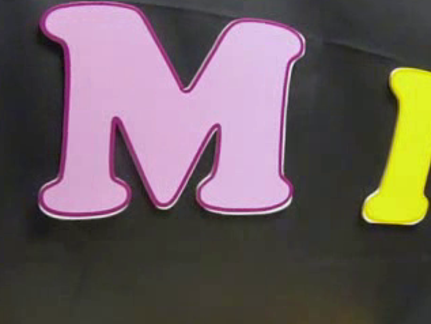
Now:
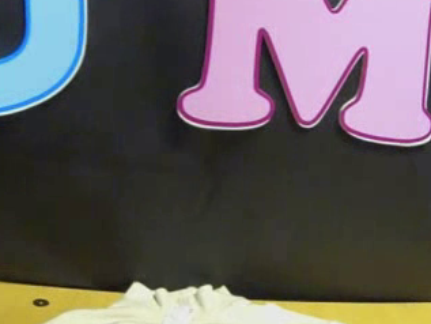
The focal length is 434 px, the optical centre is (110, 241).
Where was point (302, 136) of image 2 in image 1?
[161, 217]
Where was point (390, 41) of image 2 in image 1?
[243, 114]
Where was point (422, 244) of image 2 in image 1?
[296, 298]
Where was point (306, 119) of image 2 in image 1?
[163, 201]
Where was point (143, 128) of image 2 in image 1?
[11, 219]
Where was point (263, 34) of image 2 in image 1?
[116, 122]
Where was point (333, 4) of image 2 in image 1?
[186, 84]
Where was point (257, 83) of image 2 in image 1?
[113, 171]
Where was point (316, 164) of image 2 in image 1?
[179, 238]
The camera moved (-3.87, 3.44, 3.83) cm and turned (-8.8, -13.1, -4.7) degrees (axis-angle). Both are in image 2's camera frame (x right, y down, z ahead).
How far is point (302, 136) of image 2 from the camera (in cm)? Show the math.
Match in image 1: (161, 217)
Lens distortion: too large to triangulate
Depth: about 49.0 cm
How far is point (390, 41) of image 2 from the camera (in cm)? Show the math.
Match in image 1: (243, 114)
Lens distortion: too large to triangulate
Depth: about 38.7 cm
